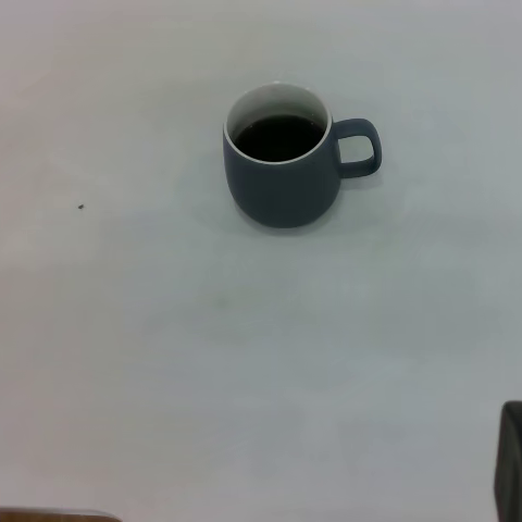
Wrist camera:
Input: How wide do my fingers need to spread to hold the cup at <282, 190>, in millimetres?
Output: 103 mm
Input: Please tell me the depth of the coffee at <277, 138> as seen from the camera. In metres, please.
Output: 0.549 m
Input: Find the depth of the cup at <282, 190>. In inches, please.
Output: 20.2 in
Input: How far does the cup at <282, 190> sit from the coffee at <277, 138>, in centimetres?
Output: 6.0 cm
